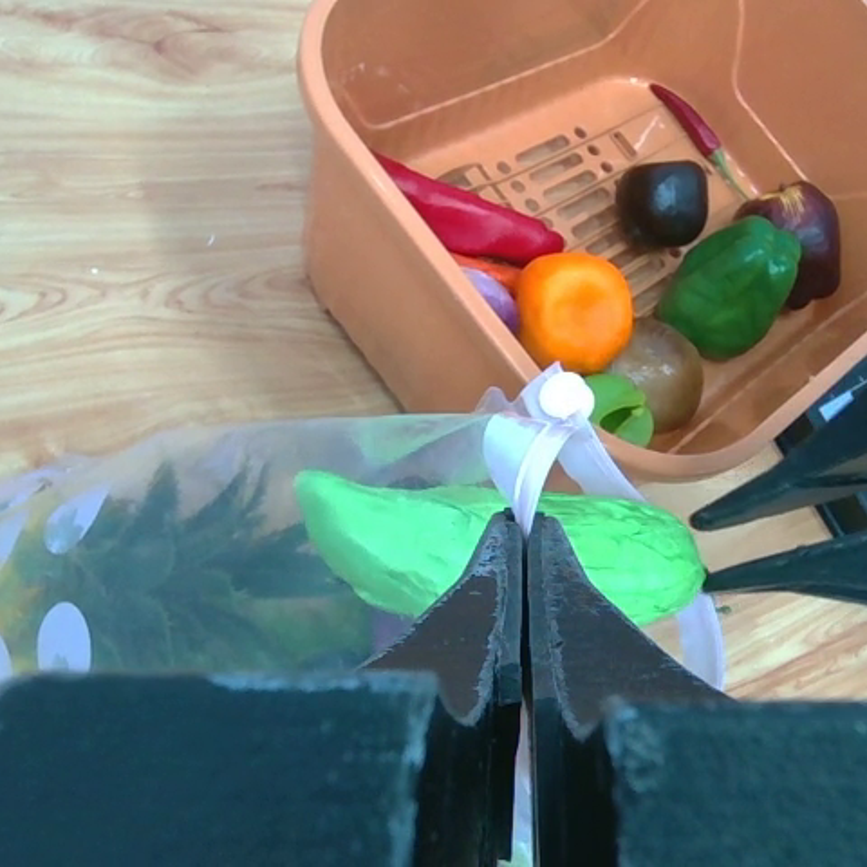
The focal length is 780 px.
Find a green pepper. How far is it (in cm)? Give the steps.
Pixel: (730, 288)
Edges: (686, 252), (777, 315)
Size in the image = sqrt((777 - 686)^2 + (315 - 252)^2) = 111 px
Real size: about 7.0 cm
Depth = focal length * real size / size in the image = 780 * 7.0 / 111 = 49.2 cm
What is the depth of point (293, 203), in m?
0.48
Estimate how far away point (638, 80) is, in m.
0.59
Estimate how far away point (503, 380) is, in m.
0.32
